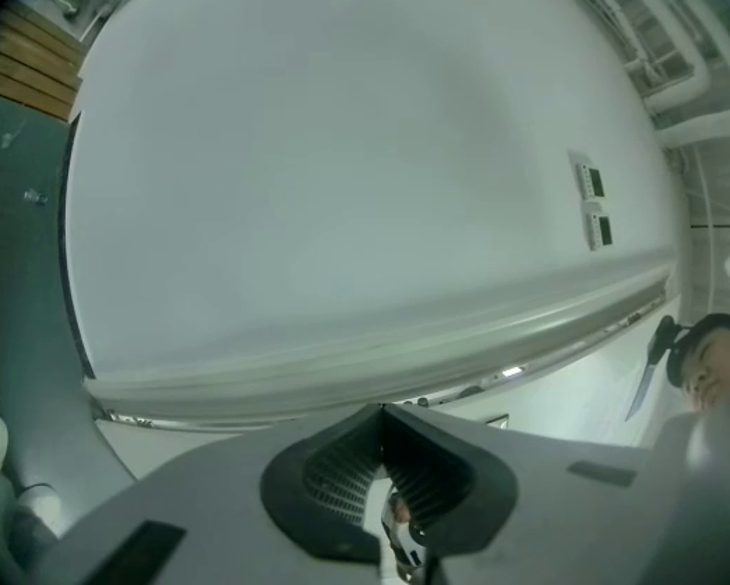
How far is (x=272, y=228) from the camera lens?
299 mm

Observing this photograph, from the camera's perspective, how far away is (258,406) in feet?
1.054

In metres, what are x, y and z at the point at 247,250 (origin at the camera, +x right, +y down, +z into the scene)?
(-0.182, -0.066, 0.304)

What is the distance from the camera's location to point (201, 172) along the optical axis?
11.07 inches

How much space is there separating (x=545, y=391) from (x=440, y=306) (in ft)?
0.948

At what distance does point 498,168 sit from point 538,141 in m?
0.126

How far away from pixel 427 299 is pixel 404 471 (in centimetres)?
26.1

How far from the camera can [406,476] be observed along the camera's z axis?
0.077 metres

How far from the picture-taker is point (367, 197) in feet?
0.966

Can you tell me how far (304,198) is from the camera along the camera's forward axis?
294 millimetres

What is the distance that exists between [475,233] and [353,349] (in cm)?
26.5

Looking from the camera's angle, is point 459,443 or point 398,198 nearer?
point 459,443

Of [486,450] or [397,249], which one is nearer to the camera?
[486,450]

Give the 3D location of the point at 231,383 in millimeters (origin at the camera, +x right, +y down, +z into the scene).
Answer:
(-239, 158, 322)

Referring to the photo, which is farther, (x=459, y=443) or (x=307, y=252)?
(x=307, y=252)

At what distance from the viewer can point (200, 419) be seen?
1.034 ft

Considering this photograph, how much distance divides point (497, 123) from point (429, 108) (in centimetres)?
12.7

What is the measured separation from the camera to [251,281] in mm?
312

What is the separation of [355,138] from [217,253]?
0.917 feet

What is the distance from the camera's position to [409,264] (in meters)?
0.310

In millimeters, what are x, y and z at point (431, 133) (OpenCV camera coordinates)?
(102, -252, 279)
